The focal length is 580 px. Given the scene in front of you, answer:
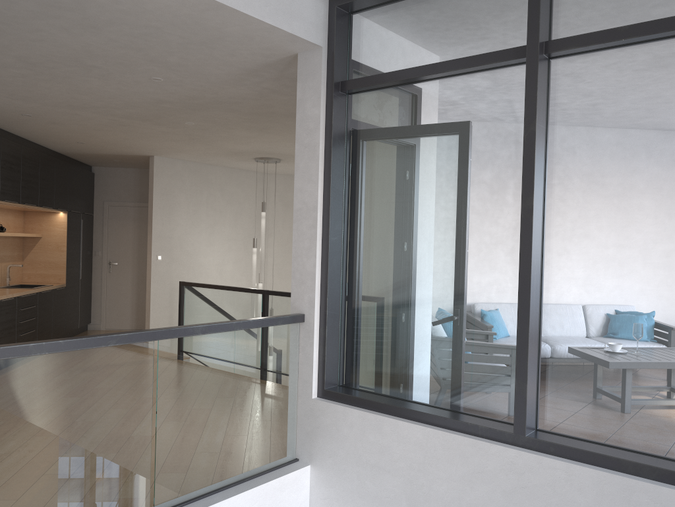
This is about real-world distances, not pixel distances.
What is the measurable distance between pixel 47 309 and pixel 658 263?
7.50 m

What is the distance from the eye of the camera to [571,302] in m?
2.73

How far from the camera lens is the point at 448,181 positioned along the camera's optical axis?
10.3 feet

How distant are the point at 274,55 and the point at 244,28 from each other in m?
0.46

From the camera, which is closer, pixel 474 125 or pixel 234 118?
pixel 474 125

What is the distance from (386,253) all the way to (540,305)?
93cm

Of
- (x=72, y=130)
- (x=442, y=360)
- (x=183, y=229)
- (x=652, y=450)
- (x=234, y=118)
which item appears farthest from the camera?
(x=183, y=229)

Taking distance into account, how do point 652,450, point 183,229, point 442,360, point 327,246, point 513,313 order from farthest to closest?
point 183,229 > point 327,246 > point 442,360 > point 513,313 > point 652,450

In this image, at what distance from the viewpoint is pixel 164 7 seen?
296cm

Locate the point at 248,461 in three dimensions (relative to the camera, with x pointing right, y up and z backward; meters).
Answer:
(-0.50, -1.16, -3.26)

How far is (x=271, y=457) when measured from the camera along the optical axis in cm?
340

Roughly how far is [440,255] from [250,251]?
22.3 ft

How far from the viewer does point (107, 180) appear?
9.68m

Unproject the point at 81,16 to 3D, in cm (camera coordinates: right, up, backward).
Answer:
(-137, 126, -312)

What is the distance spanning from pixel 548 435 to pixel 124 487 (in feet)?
6.49

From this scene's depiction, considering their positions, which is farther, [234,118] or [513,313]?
[234,118]

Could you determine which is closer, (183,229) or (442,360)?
(442,360)

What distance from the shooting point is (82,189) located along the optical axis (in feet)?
29.7

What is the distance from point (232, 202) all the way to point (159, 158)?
4.79 ft

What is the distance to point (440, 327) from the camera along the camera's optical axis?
316 cm

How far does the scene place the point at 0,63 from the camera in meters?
4.02

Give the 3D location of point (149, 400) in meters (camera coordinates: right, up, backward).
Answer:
(-0.89, -0.69, -2.76)

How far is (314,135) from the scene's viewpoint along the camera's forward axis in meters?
3.51
